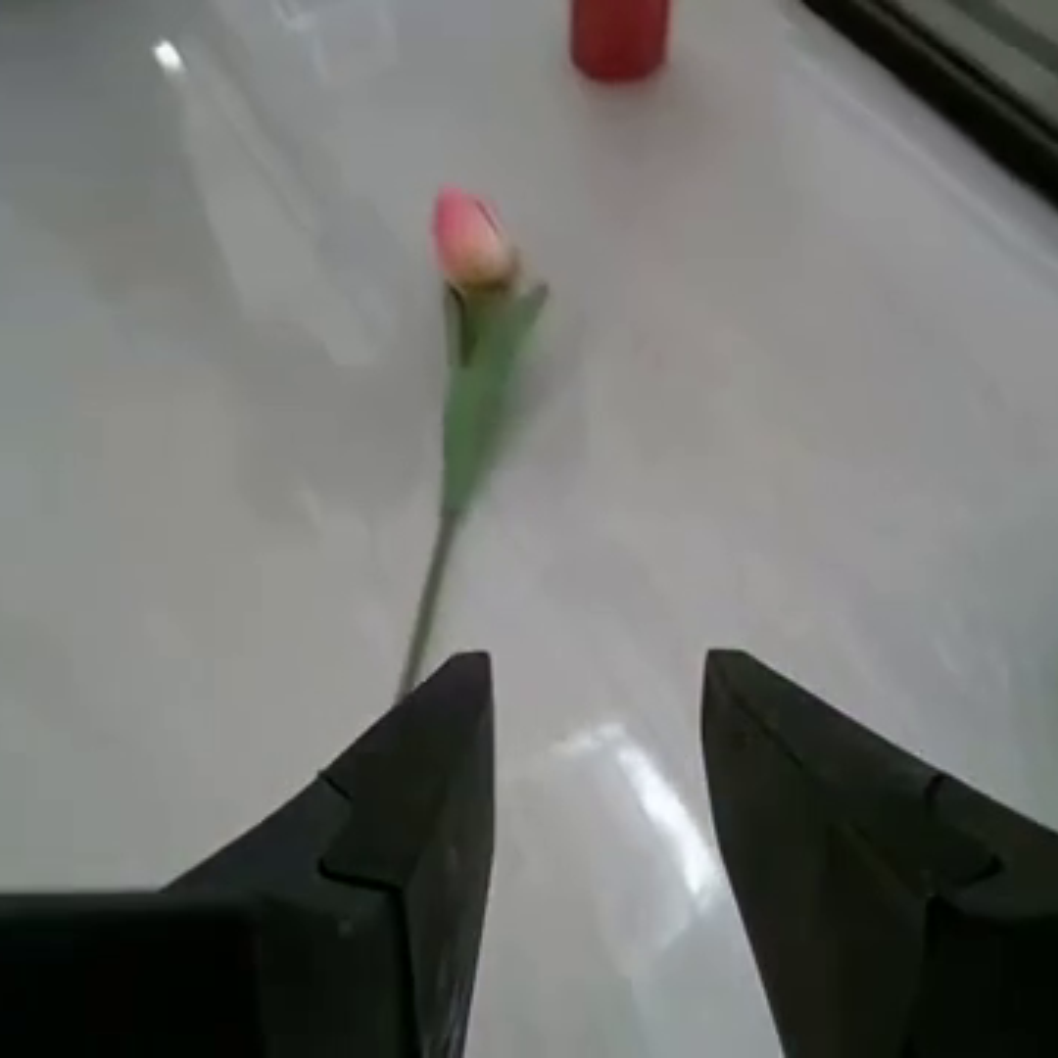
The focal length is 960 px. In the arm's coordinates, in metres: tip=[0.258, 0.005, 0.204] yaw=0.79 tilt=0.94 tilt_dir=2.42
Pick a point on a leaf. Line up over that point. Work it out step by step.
Leaf: pixel (480, 377)
Spot straight below the gripper: (595, 978)
Offset right in the picture ≈ -0.035 m
Offset up in the picture ≈ 0.217 m
Picture right, in the arm's axes = (cos(yaw), sin(yaw)) = (cos(0.79), sin(0.79)) = (0.704, 0.710)
Picture up, in the arm's axes = (-sin(yaw), cos(yaw)) = (-0.710, 0.704)
Move = offset right × picture right + offset up × picture up = -0.035 × (0.704, 0.710) + 0.217 × (-0.710, 0.704) = (-0.179, 0.128) m
Target = tip + move = (0.258, 0.005) + (-0.179, 0.128) = (0.079, 0.133) m
Length of the move = √((-0.179)² + 0.128²) = 0.220 m
Lined up already (within 0.02 m)? 0.220 ≥ 0.02, so no
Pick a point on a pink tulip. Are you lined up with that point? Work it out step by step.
Pink tulip: pixel (474, 248)
Spot straight below the gripper: (595, 978)
Offset right in the picture ≈ -0.036 m
Offset up in the picture ≈ 0.275 m
Picture right, in the arm's axes = (cos(yaw), sin(yaw)) = (cos(0.79), sin(0.79)) = (0.704, 0.710)
Picture up, in the arm's axes = (-sin(yaw), cos(yaw)) = (-0.710, 0.704)
Move = offset right × picture right + offset up × picture up = -0.036 × (0.704, 0.710) + 0.275 × (-0.710, 0.704) = (-0.221, 0.168) m
Target = tip + move = (0.258, 0.005) + (-0.221, 0.168) = (0.037, 0.173) m
Length of the move = √((-0.221)² + 0.168²) = 0.278 m
Lined up (within 0.02 m)? 0.278 ≥ 0.02, so no
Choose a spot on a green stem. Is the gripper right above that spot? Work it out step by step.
Green stem: pixel (448, 515)
Spot straight below the gripper: (595, 978)
Offset right in the picture ≈ -0.049 m
Offset up in the picture ≈ 0.166 m
Picture right, in the arm's axes = (cos(yaw), sin(yaw)) = (cos(0.79), sin(0.79)) = (0.704, 0.710)
Picture up, in the arm's axes = (-sin(yaw), cos(yaw)) = (-0.710, 0.704)
Move = offset right × picture right + offset up × picture up = -0.049 × (0.704, 0.710) + 0.166 × (-0.710, 0.704) = (-0.152, 0.082) m
Target = tip + move = (0.258, 0.005) + (-0.152, 0.082) = (0.106, 0.087) m
Length of the move = √((-0.152)² + 0.082²) = 0.173 m
Lined up (within 0.02 m)? 0.173 ≥ 0.02, so no
